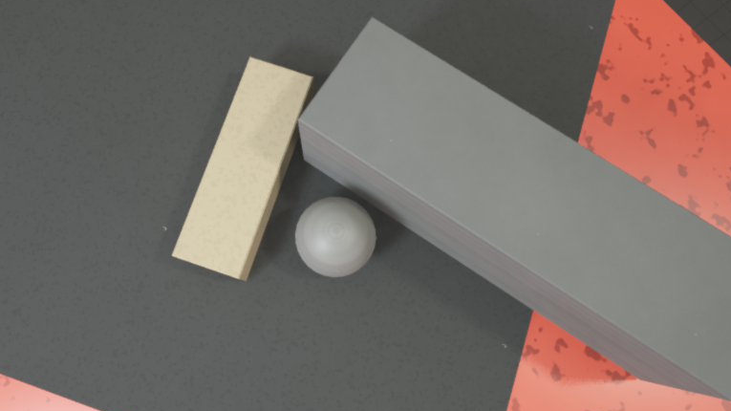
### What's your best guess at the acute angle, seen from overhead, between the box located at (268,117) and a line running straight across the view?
Around 72 degrees.

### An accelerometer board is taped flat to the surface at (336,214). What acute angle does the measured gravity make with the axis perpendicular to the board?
Around 25 degrees.

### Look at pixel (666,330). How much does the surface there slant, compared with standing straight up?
Around 90 degrees.

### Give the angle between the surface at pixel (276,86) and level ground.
Around 0 degrees.

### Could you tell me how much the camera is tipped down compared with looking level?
Around 78 degrees.

